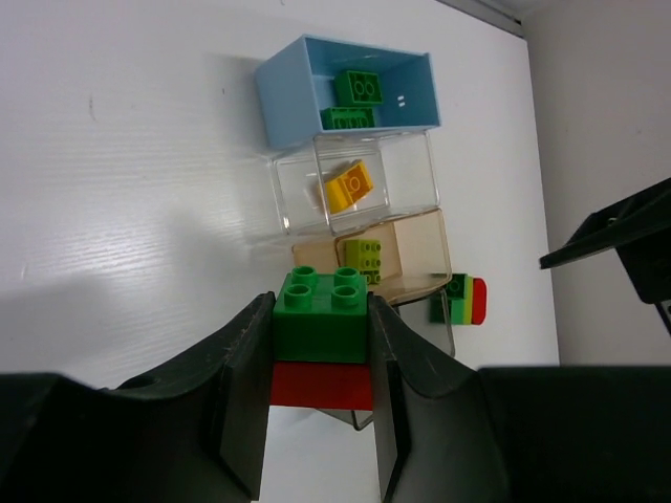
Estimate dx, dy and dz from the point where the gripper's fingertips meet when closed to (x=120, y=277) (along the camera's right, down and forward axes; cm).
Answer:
(-14.4, -0.1, 13.1)

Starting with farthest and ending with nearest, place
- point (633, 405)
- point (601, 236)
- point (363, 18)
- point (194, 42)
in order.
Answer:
point (363, 18)
point (194, 42)
point (601, 236)
point (633, 405)

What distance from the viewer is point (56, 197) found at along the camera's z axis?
0.26m

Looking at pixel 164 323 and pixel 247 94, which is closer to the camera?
pixel 164 323

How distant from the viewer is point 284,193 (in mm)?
377

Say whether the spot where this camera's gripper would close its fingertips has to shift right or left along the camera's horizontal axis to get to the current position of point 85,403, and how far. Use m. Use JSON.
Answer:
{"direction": "left", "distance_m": 0.019}

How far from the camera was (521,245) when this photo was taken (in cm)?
71.9

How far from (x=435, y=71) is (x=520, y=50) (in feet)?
1.01

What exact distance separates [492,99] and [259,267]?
20.19 inches

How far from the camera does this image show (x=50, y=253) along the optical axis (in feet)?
0.83

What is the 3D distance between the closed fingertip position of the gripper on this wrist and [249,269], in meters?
0.21

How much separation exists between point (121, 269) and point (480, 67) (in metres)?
0.60

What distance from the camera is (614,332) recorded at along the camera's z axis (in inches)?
31.39

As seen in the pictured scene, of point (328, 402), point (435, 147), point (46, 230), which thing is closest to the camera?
point (328, 402)

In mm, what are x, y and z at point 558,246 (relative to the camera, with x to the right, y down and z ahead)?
(452, -11, 843)

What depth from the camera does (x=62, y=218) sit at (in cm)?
25.9

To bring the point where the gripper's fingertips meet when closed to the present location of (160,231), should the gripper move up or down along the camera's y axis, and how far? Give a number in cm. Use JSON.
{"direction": "up", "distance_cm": 3.4}

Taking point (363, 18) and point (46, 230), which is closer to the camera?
point (46, 230)

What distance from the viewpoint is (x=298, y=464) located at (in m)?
0.38

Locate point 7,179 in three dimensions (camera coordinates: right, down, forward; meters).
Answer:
(-0.196, -0.043, 0.241)

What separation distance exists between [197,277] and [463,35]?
1.768ft

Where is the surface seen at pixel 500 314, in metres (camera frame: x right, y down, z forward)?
(0.259, 0.101, 0.658)

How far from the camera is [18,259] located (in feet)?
0.80

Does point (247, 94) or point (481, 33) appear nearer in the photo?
point (247, 94)

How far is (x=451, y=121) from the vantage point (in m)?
0.57

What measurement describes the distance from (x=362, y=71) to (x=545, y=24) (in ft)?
1.95

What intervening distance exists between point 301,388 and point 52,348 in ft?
0.65
